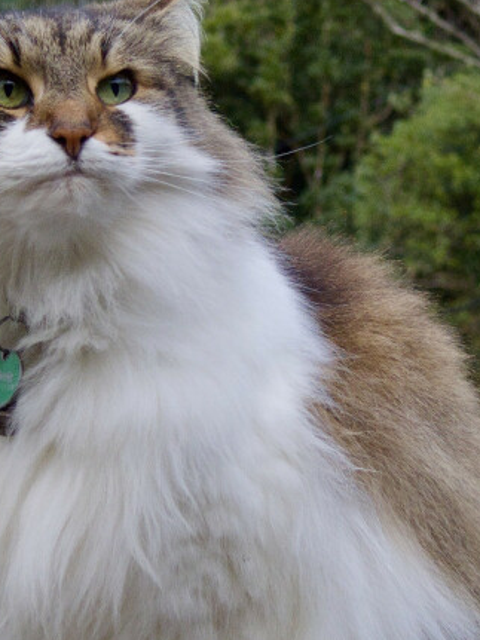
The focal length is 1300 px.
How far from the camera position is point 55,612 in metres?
1.20

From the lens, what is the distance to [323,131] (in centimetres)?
1094

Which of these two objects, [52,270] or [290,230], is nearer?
[52,270]

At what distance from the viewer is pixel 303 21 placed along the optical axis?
11.2 m

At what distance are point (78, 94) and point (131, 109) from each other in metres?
0.06

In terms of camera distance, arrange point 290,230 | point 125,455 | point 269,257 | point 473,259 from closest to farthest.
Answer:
1. point 125,455
2. point 269,257
3. point 290,230
4. point 473,259

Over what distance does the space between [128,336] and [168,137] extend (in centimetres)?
22

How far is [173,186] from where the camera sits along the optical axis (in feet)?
4.11

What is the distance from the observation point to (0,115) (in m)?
1.26

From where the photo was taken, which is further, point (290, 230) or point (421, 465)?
point (290, 230)

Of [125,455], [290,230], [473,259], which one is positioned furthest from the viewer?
[473,259]

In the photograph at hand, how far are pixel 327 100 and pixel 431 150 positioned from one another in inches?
173

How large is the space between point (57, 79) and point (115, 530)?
0.44 meters

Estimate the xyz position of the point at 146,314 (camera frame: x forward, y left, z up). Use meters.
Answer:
(1.21, 0.09, 0.01)

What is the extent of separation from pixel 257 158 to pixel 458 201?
18.7 ft

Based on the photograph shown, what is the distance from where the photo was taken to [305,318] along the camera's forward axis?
1345mm

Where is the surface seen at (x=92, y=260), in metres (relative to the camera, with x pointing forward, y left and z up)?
(1.20, 0.14, 0.06)

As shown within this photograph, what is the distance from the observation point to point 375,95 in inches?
451

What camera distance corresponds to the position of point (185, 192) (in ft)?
4.14

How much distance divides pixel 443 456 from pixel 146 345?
0.36m

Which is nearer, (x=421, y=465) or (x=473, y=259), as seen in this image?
(x=421, y=465)

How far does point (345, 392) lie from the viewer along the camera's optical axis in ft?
4.32

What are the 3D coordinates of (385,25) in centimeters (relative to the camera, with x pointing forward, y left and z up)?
(1155, -130, 263)
